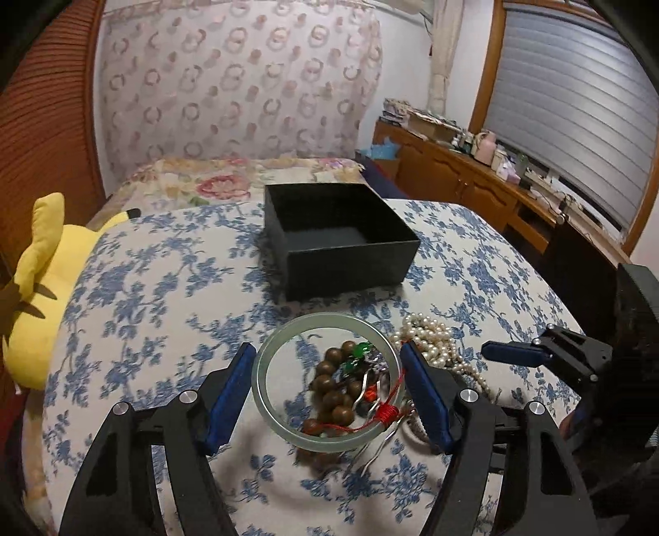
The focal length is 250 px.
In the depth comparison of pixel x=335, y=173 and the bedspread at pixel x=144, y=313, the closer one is the bedspread at pixel x=144, y=313.
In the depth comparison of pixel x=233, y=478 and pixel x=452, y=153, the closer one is pixel x=233, y=478.
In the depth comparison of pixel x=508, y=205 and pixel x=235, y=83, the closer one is pixel x=508, y=205.
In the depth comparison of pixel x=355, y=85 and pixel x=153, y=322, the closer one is pixel x=153, y=322.
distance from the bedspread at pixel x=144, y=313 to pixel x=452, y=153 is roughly 180 centimeters
